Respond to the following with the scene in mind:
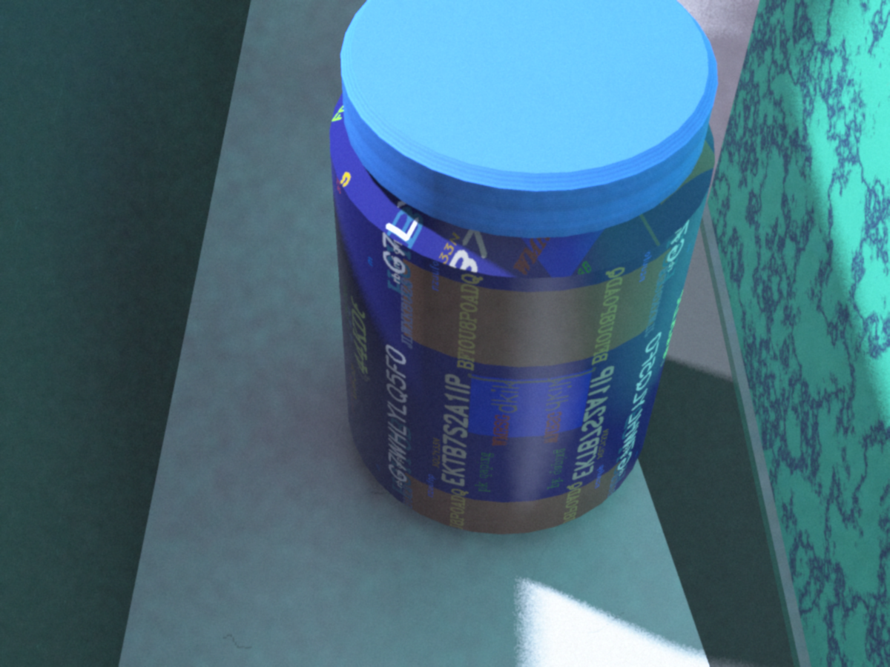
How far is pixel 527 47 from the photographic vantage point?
0.726ft

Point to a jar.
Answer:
(514, 244)

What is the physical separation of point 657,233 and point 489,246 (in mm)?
30

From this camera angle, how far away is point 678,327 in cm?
33.0

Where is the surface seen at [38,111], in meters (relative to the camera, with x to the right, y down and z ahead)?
(-0.066, -0.036, 0.203)

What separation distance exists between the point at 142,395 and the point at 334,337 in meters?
0.060

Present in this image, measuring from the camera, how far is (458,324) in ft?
0.744

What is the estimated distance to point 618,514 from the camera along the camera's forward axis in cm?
29.2

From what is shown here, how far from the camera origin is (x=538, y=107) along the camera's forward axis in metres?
0.211

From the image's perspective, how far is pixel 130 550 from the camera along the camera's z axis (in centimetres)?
27.3

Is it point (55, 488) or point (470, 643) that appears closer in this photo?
point (55, 488)

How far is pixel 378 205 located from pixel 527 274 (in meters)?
0.030

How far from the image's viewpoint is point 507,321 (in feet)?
0.732

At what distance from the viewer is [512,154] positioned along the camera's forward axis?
20.4 centimetres

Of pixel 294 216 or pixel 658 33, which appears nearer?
pixel 658 33

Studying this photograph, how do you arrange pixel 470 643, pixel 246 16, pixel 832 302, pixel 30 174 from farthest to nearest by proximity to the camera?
pixel 832 302 → pixel 246 16 → pixel 470 643 → pixel 30 174

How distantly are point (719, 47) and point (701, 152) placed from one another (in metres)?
1.494

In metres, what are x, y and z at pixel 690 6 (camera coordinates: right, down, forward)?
(0.332, -0.444, 1.696)
